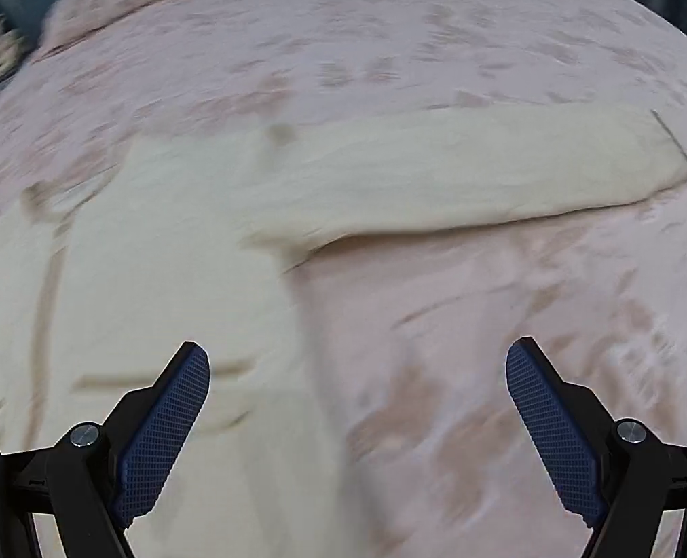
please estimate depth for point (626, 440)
6.9 cm

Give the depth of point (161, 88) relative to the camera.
61.9 cm

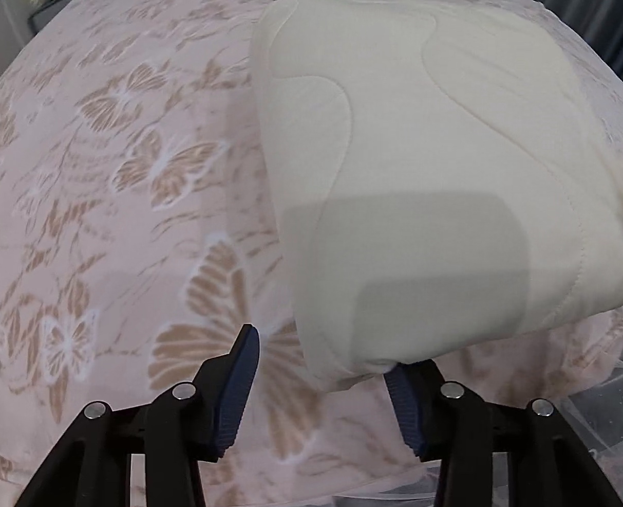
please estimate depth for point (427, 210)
9.8 cm

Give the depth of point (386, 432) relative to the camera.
17.5 cm

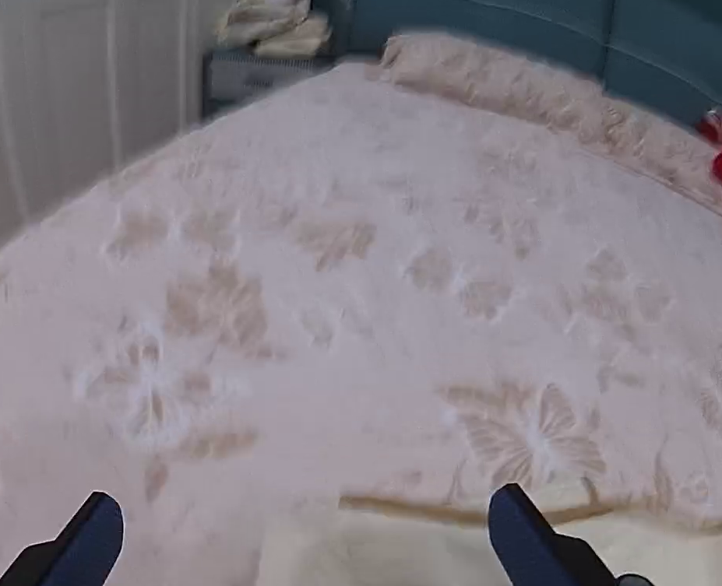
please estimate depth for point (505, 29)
142.0 cm

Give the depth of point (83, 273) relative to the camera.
37.8 cm

